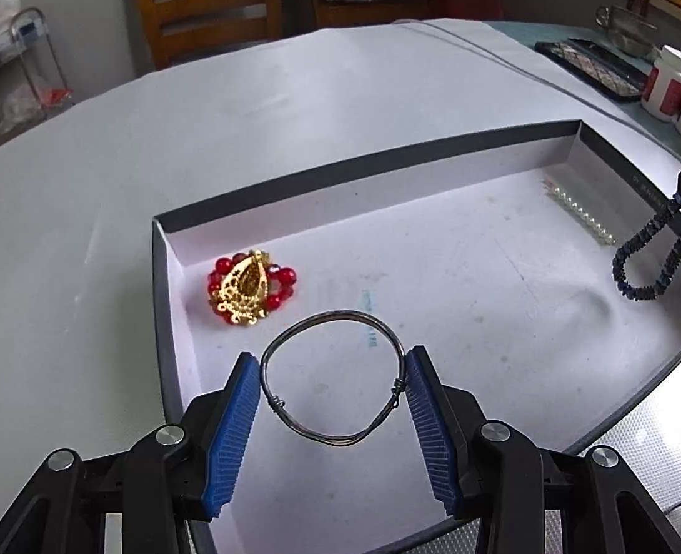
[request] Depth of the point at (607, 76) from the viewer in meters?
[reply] Around 0.37 meters.
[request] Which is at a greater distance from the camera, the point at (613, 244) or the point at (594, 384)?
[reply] The point at (613, 244).
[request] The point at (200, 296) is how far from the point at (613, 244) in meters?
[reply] Around 0.25 meters.
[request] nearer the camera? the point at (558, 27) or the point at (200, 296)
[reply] The point at (200, 296).
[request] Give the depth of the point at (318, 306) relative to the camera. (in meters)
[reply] Around 0.19 meters.
